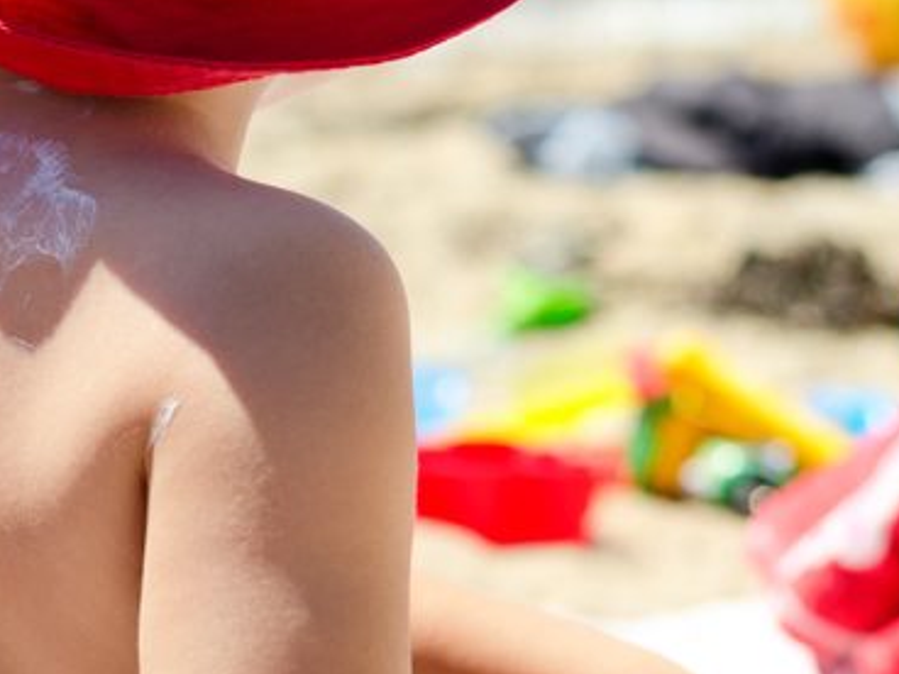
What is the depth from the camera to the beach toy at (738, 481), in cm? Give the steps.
Edges: (684, 465), (796, 472)
Actual size across the line of sight ≈ 17.4 cm
Size in the image = √((796 - 684)² + (472 - 465)²) = 112 px
Focal length ≈ 2350 px
Depth = focal length × actual size / size in the image = 2350 × 17.4 / 112 = 365.1 cm
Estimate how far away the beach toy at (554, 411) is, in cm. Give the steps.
Edges: (450, 443), (630, 379)
Actual size across the line of sight ≈ 31.2 cm
Size in the image = √((630 - 450)² + (443 - 379)²) = 191 px
Depth = focal length × actual size / size in the image = 2350 × 31.2 / 191 = 383.9 cm
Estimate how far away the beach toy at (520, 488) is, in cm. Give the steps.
Edges: (417, 479), (590, 512)
Actual size across the line of sight ≈ 26.2 cm
Size in the image = √((590 - 417)² + (512 - 479)²) = 176 px
Depth = focal length × actual size / size in the image = 2350 × 26.2 / 176 = 349.8 cm
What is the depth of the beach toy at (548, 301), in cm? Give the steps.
Edges: (501, 302), (596, 303)
Actual size across the line of sight ≈ 18.4 cm
Size in the image = √((596 - 501)² + (303 - 302)²) = 95 px
Depth = focal length × actual size / size in the image = 2350 × 18.4 / 95 = 455.2 cm
